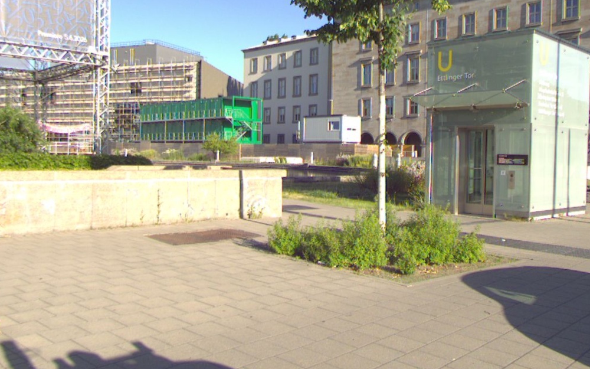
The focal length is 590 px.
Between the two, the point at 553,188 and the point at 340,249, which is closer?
the point at 340,249

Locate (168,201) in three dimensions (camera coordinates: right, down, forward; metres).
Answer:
(-2.25, 0.28, 10.34)

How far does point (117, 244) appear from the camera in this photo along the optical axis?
26.3ft

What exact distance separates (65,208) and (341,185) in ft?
42.5

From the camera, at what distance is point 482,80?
1423 cm

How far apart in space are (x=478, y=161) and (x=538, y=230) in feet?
18.1

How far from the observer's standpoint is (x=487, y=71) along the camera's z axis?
14.1 metres

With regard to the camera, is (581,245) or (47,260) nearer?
(47,260)

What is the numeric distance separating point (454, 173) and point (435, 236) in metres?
7.84

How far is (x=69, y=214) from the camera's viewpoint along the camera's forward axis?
9.11 meters

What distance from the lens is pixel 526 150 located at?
13.5 metres

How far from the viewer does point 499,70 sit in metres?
13.9

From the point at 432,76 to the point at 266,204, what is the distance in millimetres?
6133

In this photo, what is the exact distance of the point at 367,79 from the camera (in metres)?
75.8

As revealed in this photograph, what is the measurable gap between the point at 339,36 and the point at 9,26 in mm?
10139

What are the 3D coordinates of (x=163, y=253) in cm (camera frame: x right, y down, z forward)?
(-170, 85, 755)

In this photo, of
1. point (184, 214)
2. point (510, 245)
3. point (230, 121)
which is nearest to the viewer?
point (510, 245)

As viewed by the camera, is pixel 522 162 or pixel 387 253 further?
pixel 522 162

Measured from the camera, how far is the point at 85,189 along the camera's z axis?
9.26 metres

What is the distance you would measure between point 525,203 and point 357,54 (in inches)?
2505

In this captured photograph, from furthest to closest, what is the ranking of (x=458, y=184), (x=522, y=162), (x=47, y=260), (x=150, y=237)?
(x=458, y=184), (x=522, y=162), (x=150, y=237), (x=47, y=260)

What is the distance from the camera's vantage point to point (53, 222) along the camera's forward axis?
8.95m

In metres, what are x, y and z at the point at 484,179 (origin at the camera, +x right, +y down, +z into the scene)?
(4.70, -0.14, 14.69)
